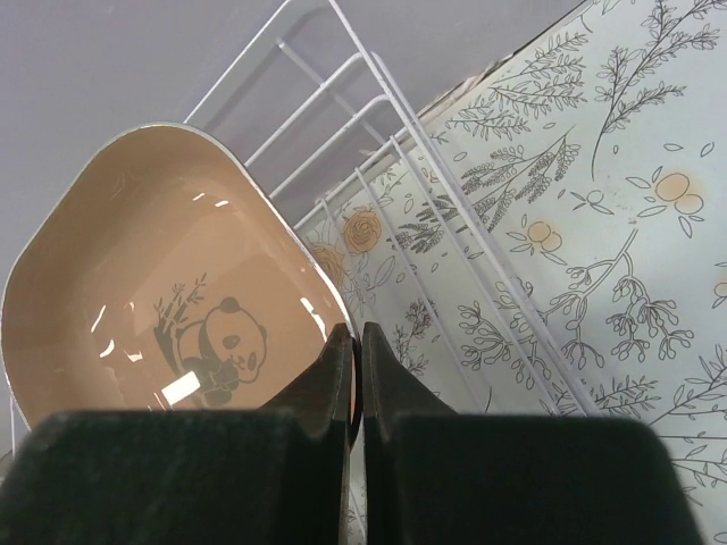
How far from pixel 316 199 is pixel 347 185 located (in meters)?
0.024

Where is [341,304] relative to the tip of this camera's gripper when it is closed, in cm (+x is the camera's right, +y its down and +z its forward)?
(-0.6, -1.0, -0.5)

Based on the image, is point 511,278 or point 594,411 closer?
point 594,411

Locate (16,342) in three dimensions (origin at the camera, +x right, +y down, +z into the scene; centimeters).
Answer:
(-14.4, 2.7, 18.3)

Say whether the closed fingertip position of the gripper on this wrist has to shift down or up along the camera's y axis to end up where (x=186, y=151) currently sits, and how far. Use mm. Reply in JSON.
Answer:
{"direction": "up", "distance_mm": 66}

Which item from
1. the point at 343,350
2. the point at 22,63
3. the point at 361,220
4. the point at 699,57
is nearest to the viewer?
the point at 343,350

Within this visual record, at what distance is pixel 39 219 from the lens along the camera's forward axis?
0.762ft

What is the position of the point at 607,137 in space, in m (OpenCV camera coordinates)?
(0.115, -0.066, 0.209)

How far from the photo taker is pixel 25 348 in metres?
0.186

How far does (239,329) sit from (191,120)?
0.361ft

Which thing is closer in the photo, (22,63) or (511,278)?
(22,63)

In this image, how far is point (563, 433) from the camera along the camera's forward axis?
3.4 cm

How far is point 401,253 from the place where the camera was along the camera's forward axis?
0.839 feet

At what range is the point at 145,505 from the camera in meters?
0.030

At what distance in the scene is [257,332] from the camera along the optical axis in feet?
0.598

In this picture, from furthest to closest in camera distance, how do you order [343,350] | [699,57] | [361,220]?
[361,220] > [699,57] > [343,350]

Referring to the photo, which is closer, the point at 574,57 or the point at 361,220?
the point at 574,57

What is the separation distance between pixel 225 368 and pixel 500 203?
0.513 feet

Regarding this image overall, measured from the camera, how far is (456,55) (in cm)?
23.7

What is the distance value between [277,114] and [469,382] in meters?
0.171

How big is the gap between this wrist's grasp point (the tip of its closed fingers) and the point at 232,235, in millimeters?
74

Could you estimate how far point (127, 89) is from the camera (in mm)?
191

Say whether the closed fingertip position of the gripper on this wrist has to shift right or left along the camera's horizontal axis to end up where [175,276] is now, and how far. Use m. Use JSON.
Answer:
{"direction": "left", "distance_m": 0.081}

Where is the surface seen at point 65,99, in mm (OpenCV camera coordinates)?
(-124, -74, 184)

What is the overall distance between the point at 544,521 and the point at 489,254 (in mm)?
207

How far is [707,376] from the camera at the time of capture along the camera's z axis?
7.02 inches

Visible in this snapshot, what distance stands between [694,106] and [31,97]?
0.278 m
